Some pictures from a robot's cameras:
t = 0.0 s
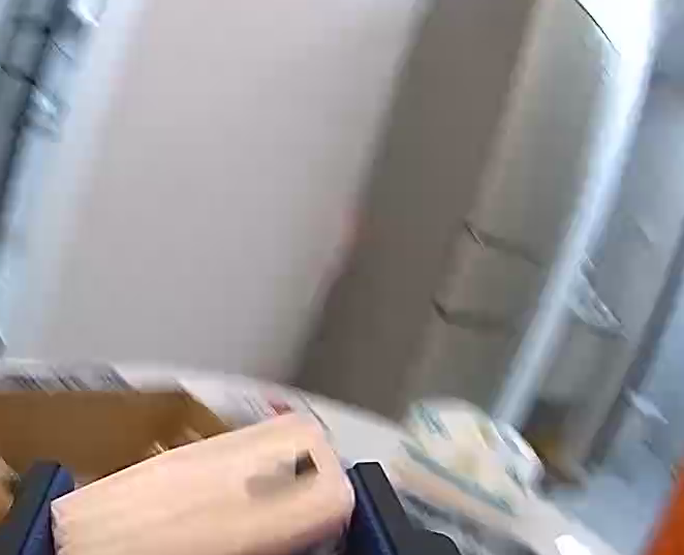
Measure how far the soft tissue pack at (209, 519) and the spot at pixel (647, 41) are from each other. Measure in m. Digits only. 2.57
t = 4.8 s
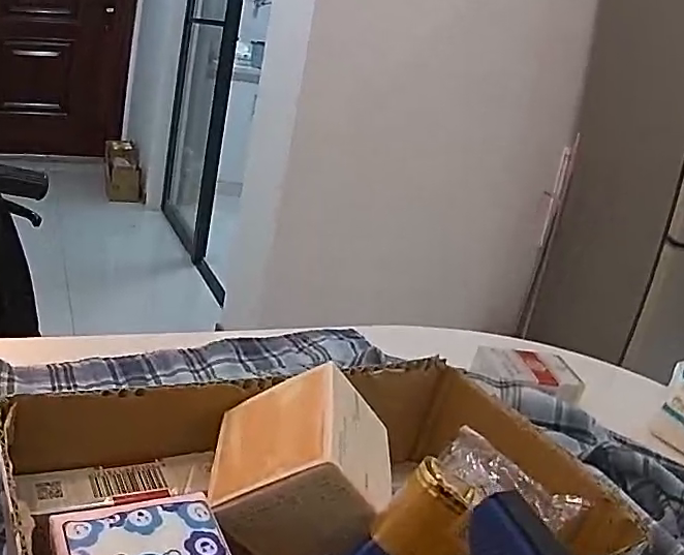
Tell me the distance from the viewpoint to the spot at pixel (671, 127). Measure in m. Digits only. 1.55
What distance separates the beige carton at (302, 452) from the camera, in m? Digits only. 0.20
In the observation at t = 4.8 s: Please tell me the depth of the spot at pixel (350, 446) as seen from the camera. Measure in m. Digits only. 0.21
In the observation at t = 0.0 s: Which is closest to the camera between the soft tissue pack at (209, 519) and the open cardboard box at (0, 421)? soft tissue pack
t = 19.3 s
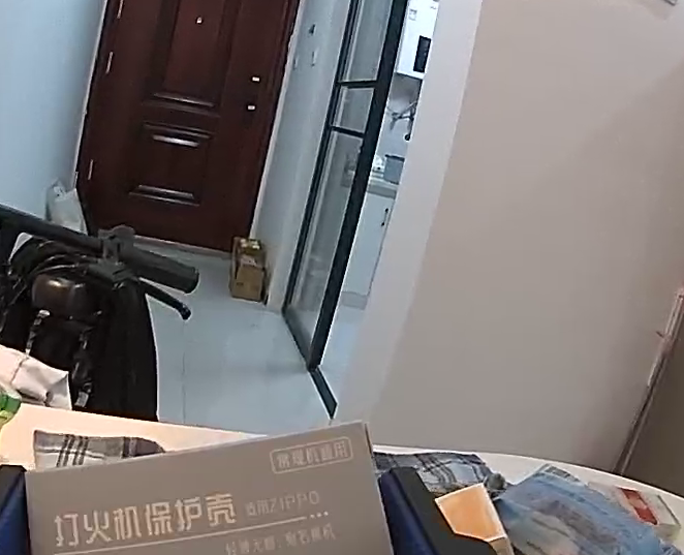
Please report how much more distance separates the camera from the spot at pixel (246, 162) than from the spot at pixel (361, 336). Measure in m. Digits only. 2.12
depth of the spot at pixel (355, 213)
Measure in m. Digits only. 2.59
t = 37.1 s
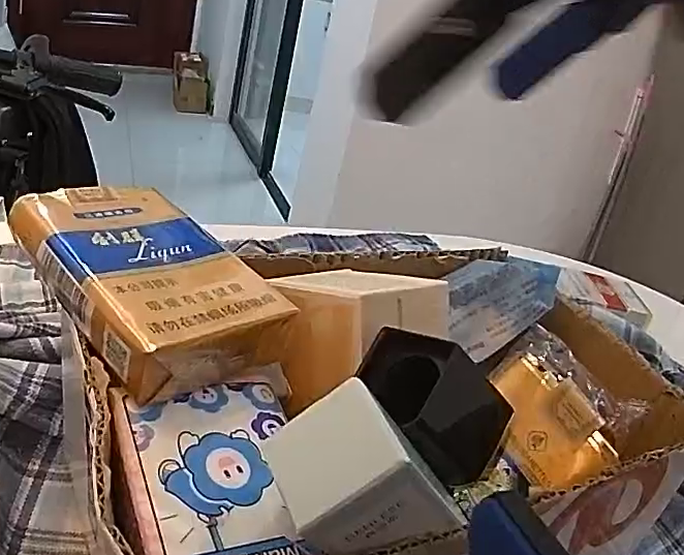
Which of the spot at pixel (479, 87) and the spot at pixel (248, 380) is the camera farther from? spot at pixel (479, 87)
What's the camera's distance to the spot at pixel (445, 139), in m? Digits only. 1.63
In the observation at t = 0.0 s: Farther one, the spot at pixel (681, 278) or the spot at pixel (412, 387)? spot at pixel (681, 278)
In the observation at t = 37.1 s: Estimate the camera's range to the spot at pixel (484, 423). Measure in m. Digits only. 0.18
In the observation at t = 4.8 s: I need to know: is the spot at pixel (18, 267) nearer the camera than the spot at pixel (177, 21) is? yes
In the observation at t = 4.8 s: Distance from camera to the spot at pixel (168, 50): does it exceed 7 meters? no
